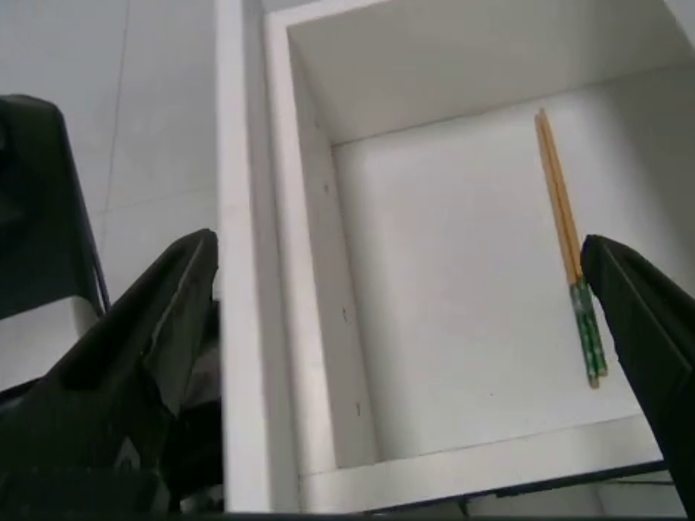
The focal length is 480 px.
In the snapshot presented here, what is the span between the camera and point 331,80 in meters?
0.377

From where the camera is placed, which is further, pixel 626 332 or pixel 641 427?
pixel 641 427

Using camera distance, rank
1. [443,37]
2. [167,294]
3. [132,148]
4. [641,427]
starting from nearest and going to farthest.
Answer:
[167,294] < [641,427] < [443,37] < [132,148]

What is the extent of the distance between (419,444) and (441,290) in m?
0.114

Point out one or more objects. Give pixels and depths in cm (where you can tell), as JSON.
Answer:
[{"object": "open drawer", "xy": [284, 290], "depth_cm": 25.1}, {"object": "chopsticks", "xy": [571, 245]}]

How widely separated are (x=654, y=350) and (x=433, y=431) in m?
0.254

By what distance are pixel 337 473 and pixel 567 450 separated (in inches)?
3.90

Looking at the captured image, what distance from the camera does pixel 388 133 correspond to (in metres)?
0.435

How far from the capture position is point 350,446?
255 millimetres

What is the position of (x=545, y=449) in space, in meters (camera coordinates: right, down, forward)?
(0.083, 0.079, 0.199)

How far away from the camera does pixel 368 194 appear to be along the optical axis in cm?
41.8

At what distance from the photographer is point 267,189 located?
0.858 ft

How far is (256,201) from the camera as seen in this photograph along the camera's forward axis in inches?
9.55

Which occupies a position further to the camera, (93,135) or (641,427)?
(93,135)

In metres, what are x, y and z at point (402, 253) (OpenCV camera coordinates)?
(0.044, -0.006, 0.389)

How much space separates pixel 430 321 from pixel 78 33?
1336 millimetres

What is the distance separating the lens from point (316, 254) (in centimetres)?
27.6

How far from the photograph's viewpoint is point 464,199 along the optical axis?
399 millimetres
